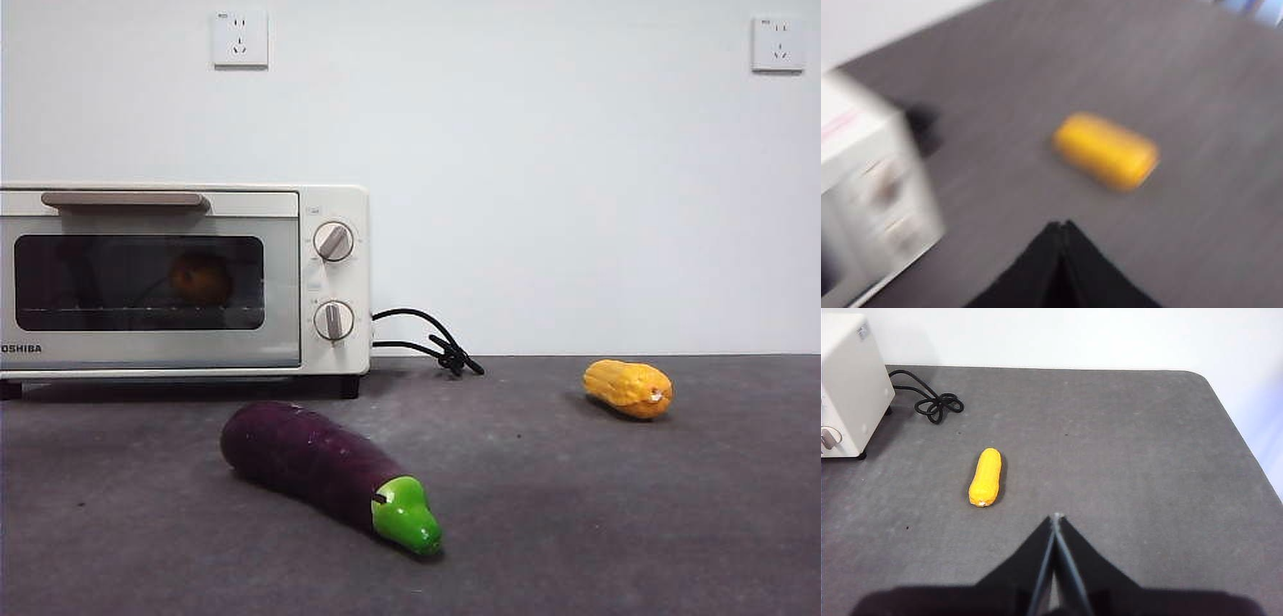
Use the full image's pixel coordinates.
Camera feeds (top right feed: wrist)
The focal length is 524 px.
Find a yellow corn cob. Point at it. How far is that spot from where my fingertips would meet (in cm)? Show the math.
Where the fingertips would meet: pixel (1064, 259), depth ≈ 12.3 cm
Yellow corn cob: pixel (1106, 151), depth ≈ 62.4 cm
Forward = object depth - fingertip depth = 62.4 - 12.3 = 50.1 cm
Right of the fingertips ≈ 5.4 cm
Down from the fingertips ≈ -0.8 cm
Straight-line distance = sqrt(forward^2 + right^2 + down^2) = sqrt(50.1^2 + 5.4^2 + (-0.8)^2) = 50.4 cm
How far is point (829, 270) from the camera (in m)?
0.440
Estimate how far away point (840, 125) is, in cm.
41.6
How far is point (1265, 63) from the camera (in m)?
0.818
